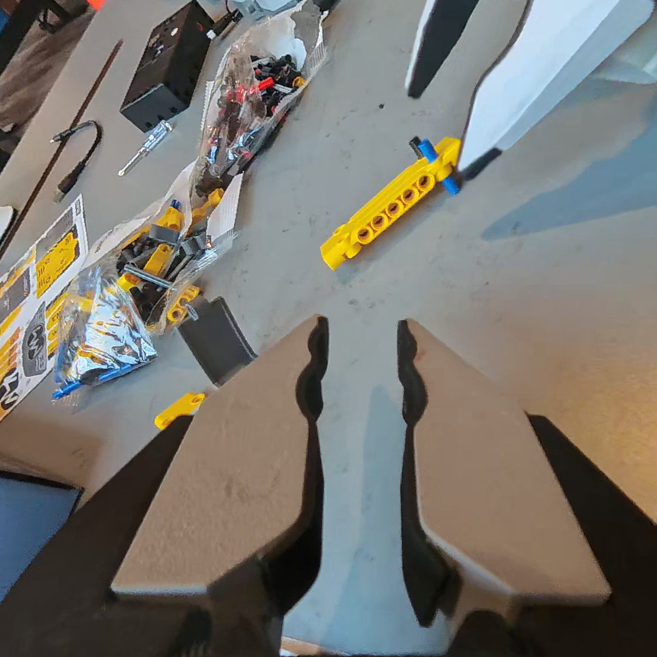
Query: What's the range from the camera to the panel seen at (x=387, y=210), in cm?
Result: 20.1 cm.
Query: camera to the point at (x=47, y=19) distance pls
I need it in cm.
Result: 433.4 cm.
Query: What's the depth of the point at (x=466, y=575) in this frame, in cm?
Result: 6.2 cm.
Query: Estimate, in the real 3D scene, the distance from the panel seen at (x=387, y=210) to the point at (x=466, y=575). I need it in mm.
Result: 162 mm.
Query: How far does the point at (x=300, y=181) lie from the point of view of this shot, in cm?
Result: 27.1 cm.
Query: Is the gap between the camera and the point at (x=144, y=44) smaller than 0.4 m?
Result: Nope.
